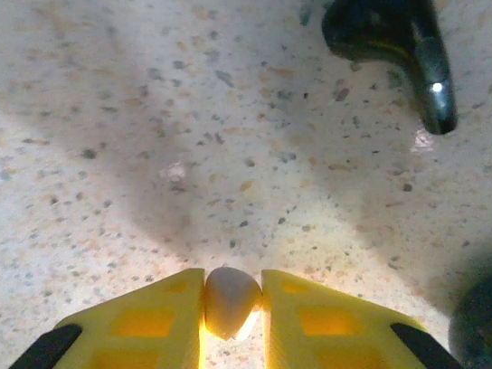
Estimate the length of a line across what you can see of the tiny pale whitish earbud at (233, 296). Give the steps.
True span ≈ 1.6 cm
Edges: (233, 268), (233, 337)
Apparent span = 337 − 268 = 69 px
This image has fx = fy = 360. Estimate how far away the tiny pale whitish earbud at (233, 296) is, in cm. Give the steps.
Depth = focal length × true span ÷ apparent span = 360 × 1.6 ÷ 69 = 8.3 cm
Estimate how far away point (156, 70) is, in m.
0.075
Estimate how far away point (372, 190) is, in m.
0.080
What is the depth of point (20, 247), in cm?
11.8
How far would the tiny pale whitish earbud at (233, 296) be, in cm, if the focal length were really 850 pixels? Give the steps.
Depth = focal length × true span ÷ apparent span = 850 × 1.6 ÷ 69 = 19.7 cm
